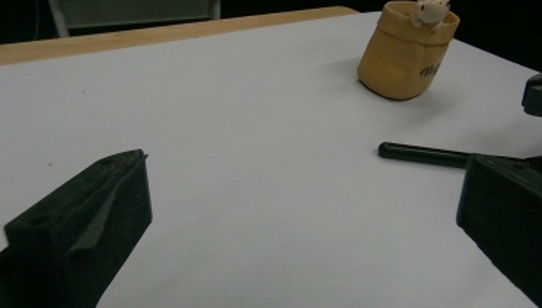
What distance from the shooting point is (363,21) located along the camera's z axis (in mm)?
515

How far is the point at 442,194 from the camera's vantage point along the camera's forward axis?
22.7 cm

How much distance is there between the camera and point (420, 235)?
0.196m

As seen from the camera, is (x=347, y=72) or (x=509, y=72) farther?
(x=509, y=72)

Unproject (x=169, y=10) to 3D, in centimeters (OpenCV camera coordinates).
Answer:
(-51.1, -72.1, 157.7)

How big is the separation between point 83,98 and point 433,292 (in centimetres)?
28.3

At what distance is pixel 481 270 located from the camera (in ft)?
0.600

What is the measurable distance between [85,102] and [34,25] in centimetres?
148.2

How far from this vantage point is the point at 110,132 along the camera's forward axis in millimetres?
232

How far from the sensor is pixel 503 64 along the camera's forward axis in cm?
44.2

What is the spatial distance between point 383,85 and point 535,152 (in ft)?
0.481

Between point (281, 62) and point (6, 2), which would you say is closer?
point (281, 62)

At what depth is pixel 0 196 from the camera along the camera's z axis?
17.8 centimetres

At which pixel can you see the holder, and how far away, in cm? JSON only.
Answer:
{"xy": [407, 50], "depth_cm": 28.9}

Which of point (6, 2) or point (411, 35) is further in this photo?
point (6, 2)

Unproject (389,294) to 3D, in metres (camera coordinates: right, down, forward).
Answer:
(0.062, 0.073, 0.165)

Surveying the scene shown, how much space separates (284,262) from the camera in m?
0.171

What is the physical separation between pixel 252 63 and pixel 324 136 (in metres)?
0.136
